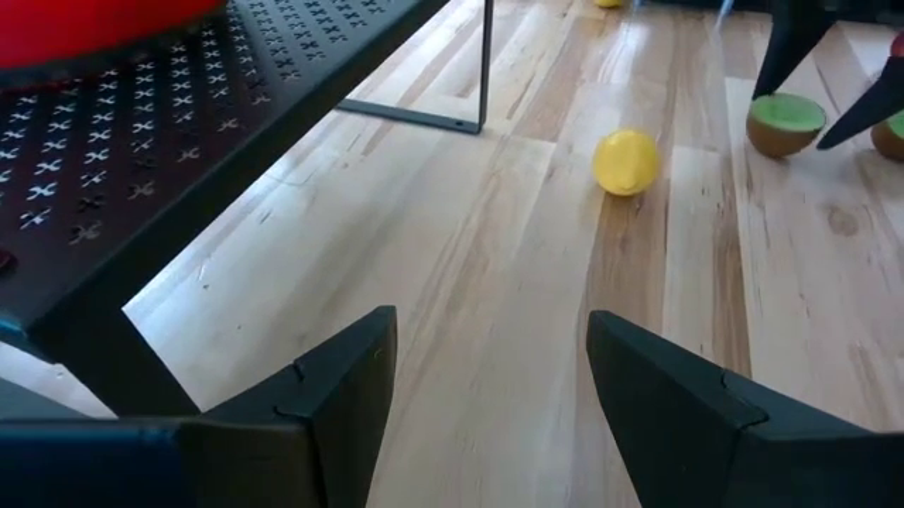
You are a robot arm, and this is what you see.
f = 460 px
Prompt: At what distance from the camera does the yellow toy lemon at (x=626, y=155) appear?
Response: 29.9 cm

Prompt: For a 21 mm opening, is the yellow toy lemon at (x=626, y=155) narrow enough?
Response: no

